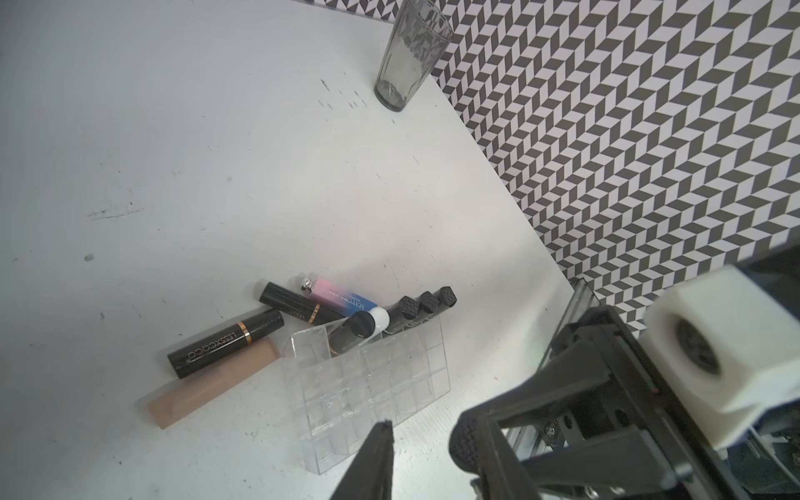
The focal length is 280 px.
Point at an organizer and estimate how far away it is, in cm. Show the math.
Pixel: (379, 382)
Endpoints: (291, 407), (446, 367)
Size in the image = √((446 − 291)² + (407 − 367)²) = 160 px
Real size ≈ 18.6 cm
Depth = focal length × real size ÷ size in the image = 280 × 18.6 ÷ 160 = 32.5 cm
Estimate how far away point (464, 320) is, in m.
0.42
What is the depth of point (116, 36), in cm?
29.9
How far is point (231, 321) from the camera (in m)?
0.26
